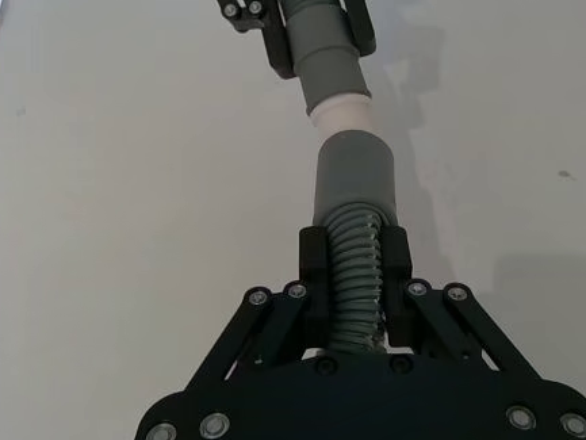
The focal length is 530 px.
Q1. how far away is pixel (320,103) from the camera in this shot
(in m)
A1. 0.185 meters

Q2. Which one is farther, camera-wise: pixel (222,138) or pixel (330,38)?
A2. pixel (222,138)

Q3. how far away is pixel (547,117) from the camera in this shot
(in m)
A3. 0.286 meters

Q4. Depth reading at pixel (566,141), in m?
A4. 0.275 meters

